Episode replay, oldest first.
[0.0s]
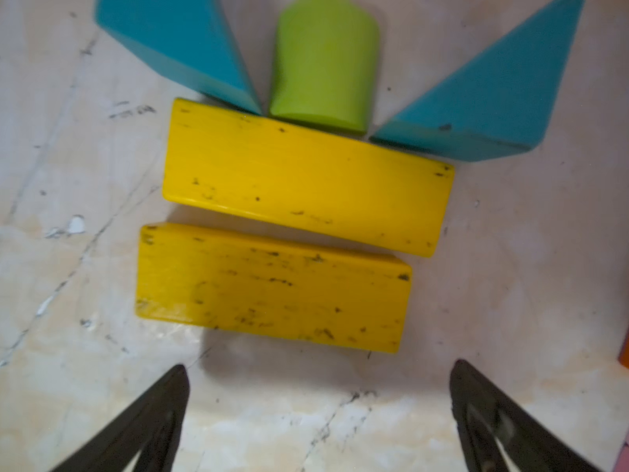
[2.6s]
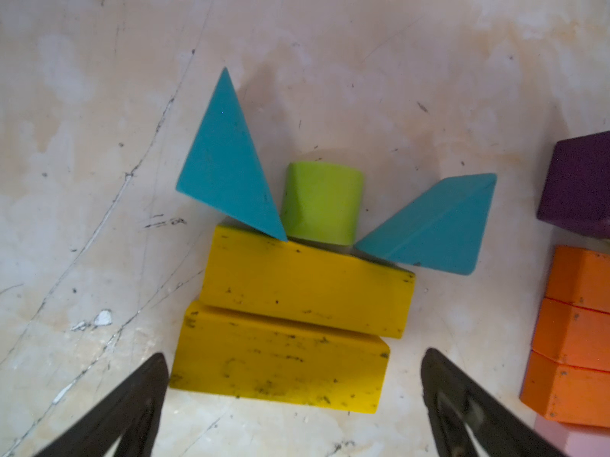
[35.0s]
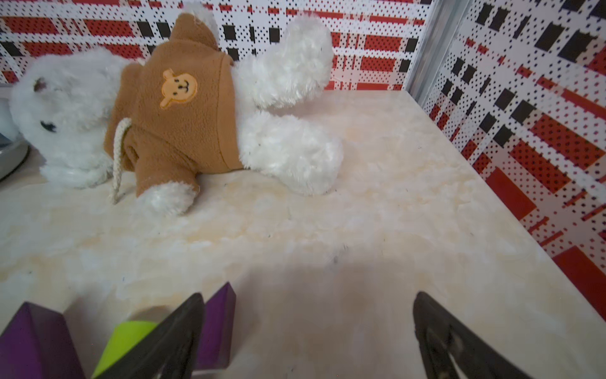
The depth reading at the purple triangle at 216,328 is 13 cm.
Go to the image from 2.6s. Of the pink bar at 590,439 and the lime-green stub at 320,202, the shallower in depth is the lime-green stub.
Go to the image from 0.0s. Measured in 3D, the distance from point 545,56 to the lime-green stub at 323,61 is 6 cm.
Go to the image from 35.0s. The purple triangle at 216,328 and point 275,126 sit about 16 cm from each other.
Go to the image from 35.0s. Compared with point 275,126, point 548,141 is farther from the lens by 4 cm.
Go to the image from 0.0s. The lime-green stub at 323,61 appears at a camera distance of 8 cm.
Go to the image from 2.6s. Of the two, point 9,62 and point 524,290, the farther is point 524,290.
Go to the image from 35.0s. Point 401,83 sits 45 cm from the camera.
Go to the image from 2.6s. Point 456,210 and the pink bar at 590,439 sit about 16 cm from each other.
